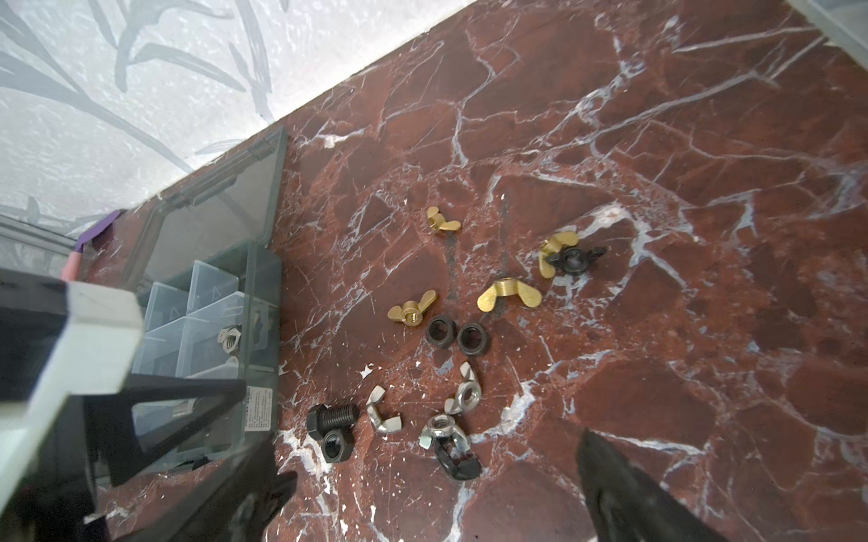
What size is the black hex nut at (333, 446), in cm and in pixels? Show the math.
True span ≈ 2.9 cm
Endpoints: (322, 451), (353, 440)
Apparent span = sqrt((353 - 322)^2 + (451 - 440)^2) = 33 px
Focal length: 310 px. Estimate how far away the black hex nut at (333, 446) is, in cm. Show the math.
Distance from the camera = focal length * true span / apparent span = 310 * 2.9 / 33 = 27.2 cm
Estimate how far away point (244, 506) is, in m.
0.079
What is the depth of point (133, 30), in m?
0.398
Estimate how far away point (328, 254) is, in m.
0.347
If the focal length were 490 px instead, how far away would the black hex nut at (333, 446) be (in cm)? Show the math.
Distance from the camera = focal length * true span / apparent span = 490 * 2.9 / 33 = 43.1 cm
